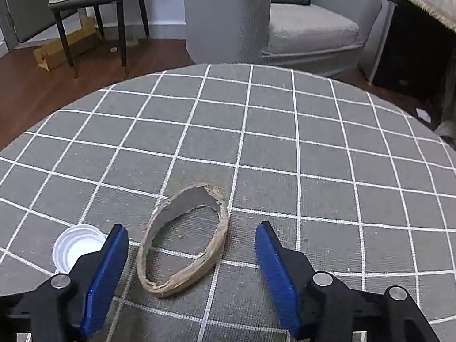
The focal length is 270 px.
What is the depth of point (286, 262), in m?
0.089
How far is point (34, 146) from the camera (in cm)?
19.2
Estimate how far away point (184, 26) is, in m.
1.460
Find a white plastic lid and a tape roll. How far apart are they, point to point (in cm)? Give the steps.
White plastic lid: pixel (77, 240), depth ≈ 13.6 cm
Tape roll: pixel (195, 196), depth ≈ 14.7 cm
Difference across the image ≈ 6.9 cm
Depth difference = 14.7 - 13.6 = 1.1 cm
Straight-line distance = sqrt(difference across the image^2 + depth difference^2) = sqrt(6.9^2 + 1.1^2) = 7.0 cm
